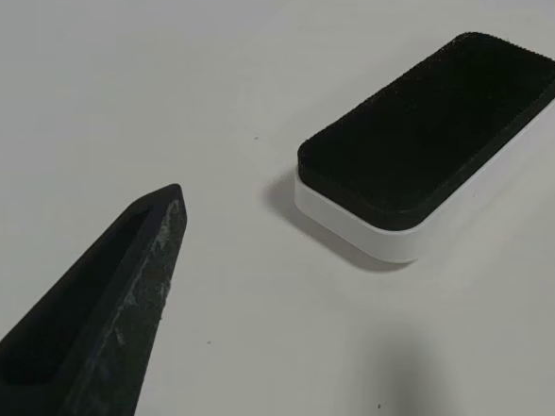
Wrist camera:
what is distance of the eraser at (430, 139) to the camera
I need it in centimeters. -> 22.5
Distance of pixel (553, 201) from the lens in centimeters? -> 24.0
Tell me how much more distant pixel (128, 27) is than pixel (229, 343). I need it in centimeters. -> 15.7
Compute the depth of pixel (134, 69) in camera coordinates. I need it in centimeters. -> 33.3
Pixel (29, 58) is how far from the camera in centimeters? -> 34.9
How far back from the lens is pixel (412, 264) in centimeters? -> 22.4
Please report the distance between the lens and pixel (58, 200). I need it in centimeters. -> 26.7
